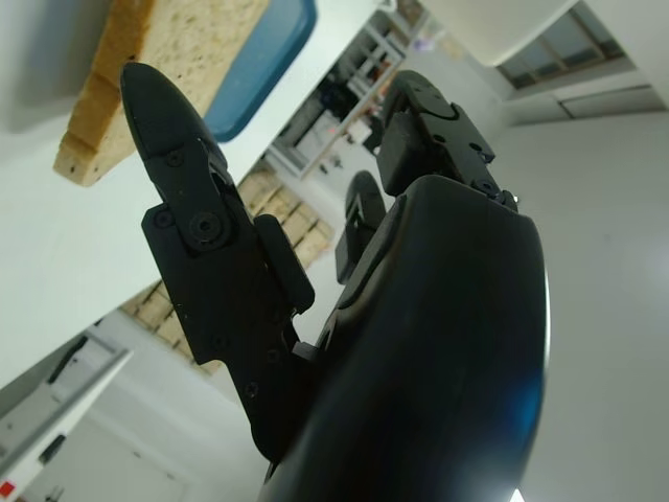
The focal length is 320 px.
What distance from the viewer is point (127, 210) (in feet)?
1.101

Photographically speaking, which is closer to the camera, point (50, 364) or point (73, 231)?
point (73, 231)

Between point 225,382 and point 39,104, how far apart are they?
364.6 cm

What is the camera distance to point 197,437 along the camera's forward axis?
320.9 cm

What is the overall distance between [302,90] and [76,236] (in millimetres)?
422

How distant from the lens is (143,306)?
3.202 meters

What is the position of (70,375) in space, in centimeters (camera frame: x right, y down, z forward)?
(-238.1, 120.0, 290.1)

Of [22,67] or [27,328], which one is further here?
[27,328]

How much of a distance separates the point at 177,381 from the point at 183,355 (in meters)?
0.264

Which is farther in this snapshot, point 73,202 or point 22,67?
point 73,202

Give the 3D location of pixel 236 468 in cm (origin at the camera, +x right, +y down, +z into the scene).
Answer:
(-93.0, 230.7, 327.8)

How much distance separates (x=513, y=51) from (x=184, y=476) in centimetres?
412.8

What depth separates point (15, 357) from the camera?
14.02 inches

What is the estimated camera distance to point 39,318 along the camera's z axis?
1.124ft

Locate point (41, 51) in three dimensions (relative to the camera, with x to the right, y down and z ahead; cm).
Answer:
(-13.2, -9.1, 14.1)

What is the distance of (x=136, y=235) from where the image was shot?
410mm

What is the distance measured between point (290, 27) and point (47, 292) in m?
0.370

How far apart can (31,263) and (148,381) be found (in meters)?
3.543

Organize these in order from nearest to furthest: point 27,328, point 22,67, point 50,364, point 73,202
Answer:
point 22,67, point 73,202, point 27,328, point 50,364

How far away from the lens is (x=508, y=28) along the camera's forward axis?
18.6 cm

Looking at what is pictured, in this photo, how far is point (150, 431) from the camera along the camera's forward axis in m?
3.113

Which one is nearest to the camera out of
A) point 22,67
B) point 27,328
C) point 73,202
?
point 22,67

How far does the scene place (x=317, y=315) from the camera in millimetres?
3576
